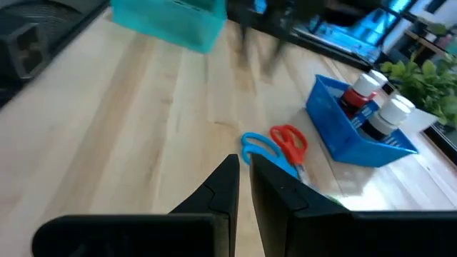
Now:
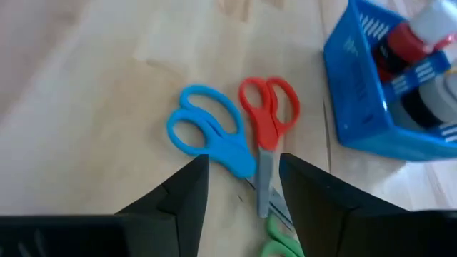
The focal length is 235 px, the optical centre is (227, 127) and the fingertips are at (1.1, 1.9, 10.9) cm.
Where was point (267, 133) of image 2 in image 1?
[295, 155]
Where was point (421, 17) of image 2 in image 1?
[357, 84]
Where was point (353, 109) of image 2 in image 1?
[337, 136]
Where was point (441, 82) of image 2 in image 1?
[377, 114]
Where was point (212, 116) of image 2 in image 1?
[263, 149]
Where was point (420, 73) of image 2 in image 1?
[365, 113]
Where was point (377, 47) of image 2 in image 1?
[339, 101]
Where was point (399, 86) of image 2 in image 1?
[356, 123]
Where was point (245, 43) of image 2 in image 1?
[261, 107]
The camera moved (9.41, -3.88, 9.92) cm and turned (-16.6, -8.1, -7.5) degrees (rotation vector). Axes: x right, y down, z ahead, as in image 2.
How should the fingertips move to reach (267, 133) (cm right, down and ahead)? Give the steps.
Same point in image 1: (295, 155)
Lens distortion: small
Without the rotation = (295, 155) rotated by (16.6, 8.1, 7.5) degrees = (333, 98)
Shift in x = 333 - 267 = 66 px
Pixels from centre = 333 - 227 = 106 px
Depth = (focal length · move right - pixels from centre · move ahead) / shift = (235 · 9.41 - 106 · 9.92) / 66 = (2211.35 - 1051.52) / 66 = 1159.83 / 66 = 17.6 cm
Right of the camera = (x - centre x) · depth / focal length = (267 - 227) · 17.6 / 235 = 3.0 cm
Down from the camera = (y - centre y) · depth / focal length = (133 - 127) · 17.6 / 235 = 0.4 cm
Offset = (right, down, depth) - fingertips = (3.0, 0.4, 17.6) - (1.1, 1.9, 10.9) = (1.9, -1.5, 6.7) cm
Between the fingers? no
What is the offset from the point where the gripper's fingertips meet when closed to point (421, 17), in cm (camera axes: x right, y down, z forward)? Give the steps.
Same point in image 1: (357, 84)
Lens distortion: small, but the parallax is too slight for a reliable depth
Depth ≈ 16.9 cm
Right of the camera ≈ 14.1 cm
Down from the camera ≈ -8.0 cm
Offset = (right, down, depth) - fingertips = (14.1, -8.0, 16.9) - (1.1, 1.9, 10.9) = (13.0, -9.9, 6.0) cm
Between the fingers? no
